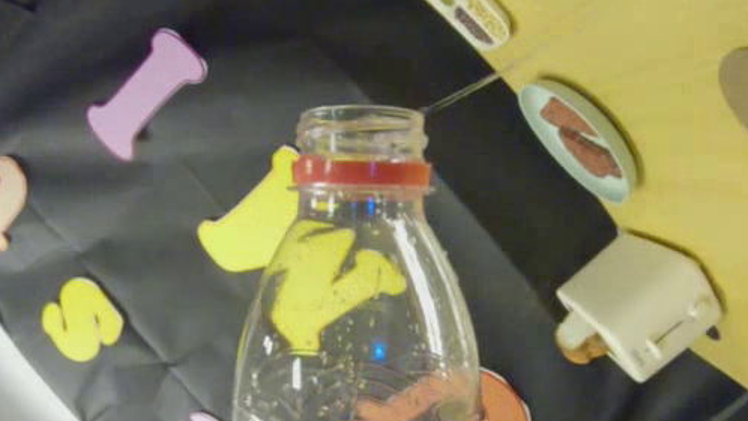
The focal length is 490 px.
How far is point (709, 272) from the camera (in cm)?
53.0
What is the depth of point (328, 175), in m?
0.092
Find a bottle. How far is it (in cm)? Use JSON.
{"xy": [356, 376], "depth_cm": 8.9}
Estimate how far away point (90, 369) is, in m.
1.153
